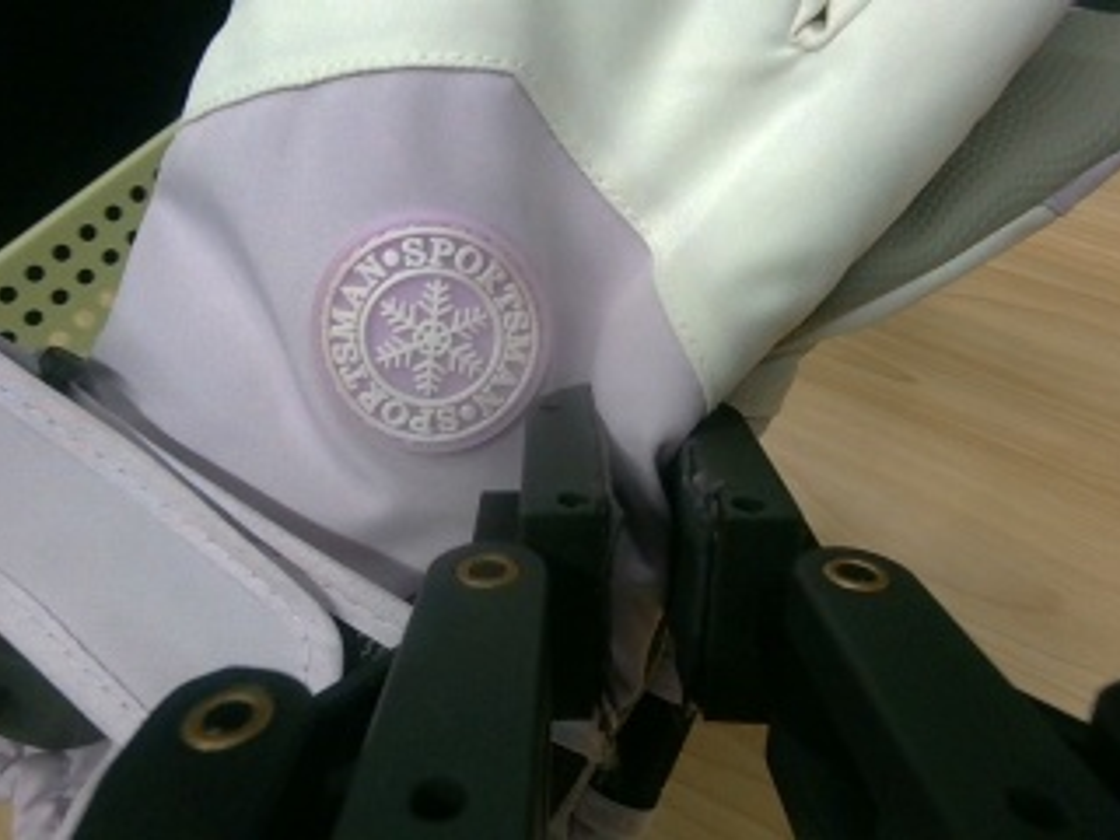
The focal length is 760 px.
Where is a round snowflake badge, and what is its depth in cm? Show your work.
Location: (432, 341)
Opposite edges: (329, 283), (530, 384)
Apparent size = √((530 - 329)² + (384 - 283)²) = 225 px
True size ≈ 2.9 cm
Distance from the camera = focal length · true size / apparent size = 760 · 2.9 / 225 = 9.8 cm
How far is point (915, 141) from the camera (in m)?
0.083
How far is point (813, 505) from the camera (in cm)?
27.4
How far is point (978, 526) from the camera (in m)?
0.257
